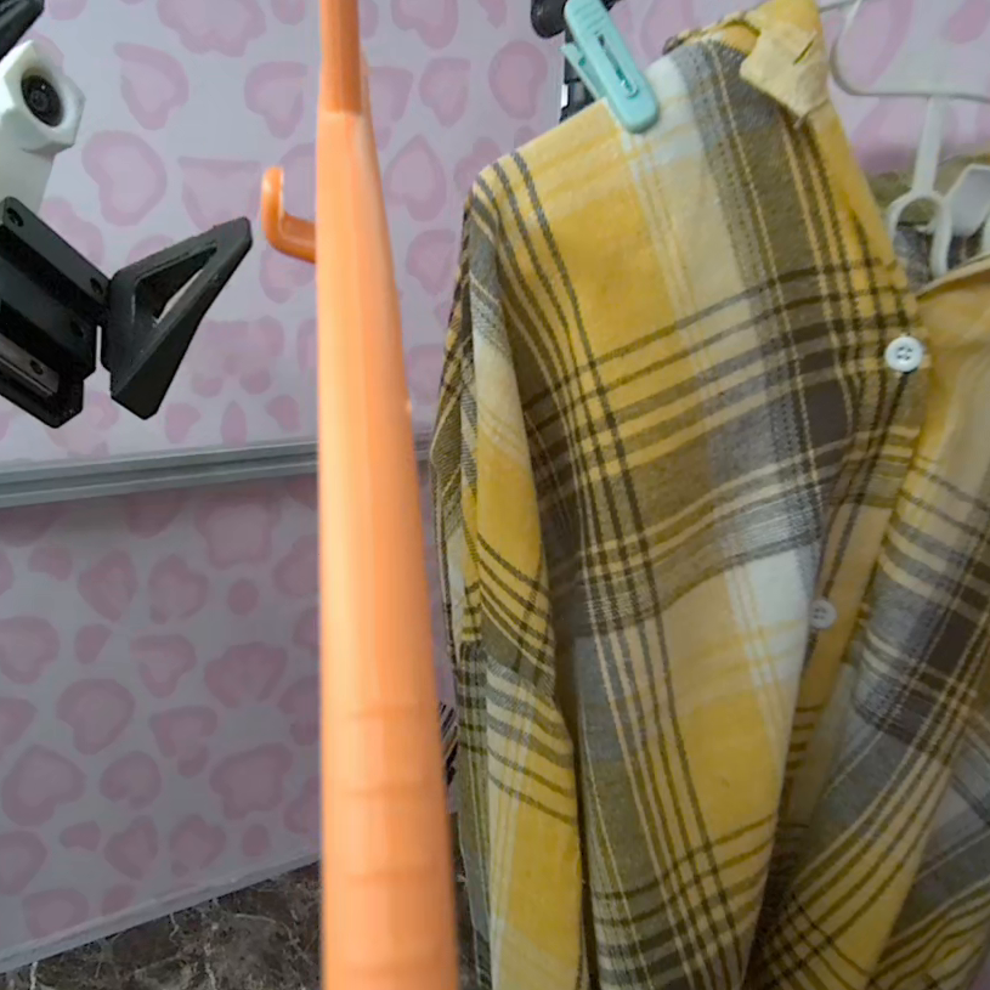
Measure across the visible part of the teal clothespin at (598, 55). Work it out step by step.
True size ~ 5.9 cm
Edge pixels: (567, 1), (643, 131)
Apparent size = sqrt((643 - 567)**2 + (131 - 1)**2) = 151 px
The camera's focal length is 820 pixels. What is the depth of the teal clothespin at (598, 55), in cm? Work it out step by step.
Depth = focal length * true size / apparent size = 820 * 5.9 / 151 = 32.0 cm
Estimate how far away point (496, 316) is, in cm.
31.3
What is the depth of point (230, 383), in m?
0.782
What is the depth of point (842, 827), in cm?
37.0
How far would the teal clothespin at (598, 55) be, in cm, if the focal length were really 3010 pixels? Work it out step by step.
Depth = focal length * true size / apparent size = 3010 * 5.9 / 151 = 117.6 cm
